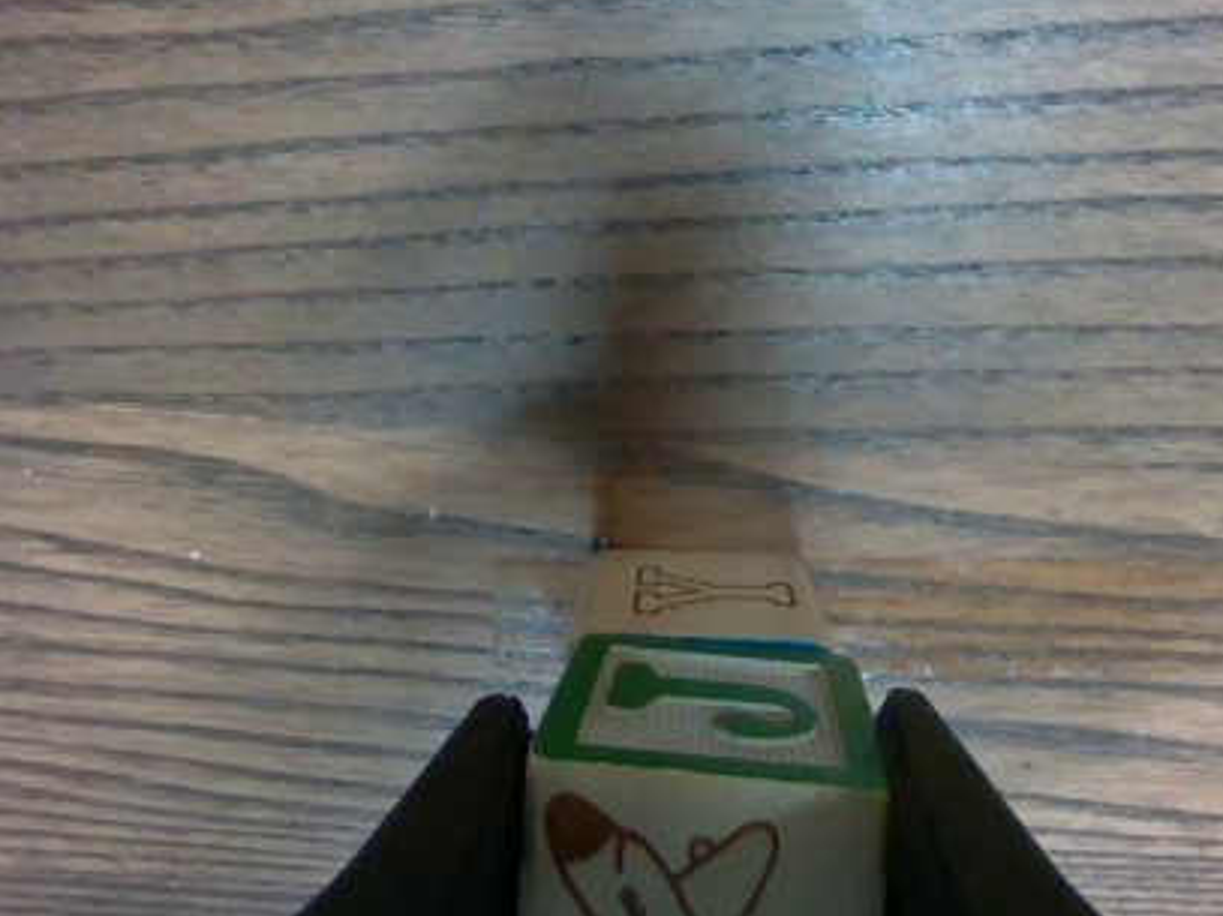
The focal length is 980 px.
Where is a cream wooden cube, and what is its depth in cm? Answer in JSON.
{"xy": [707, 767], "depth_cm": 7.6}
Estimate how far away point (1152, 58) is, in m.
0.126
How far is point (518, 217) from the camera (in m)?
0.130
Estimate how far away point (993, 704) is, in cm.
14.1
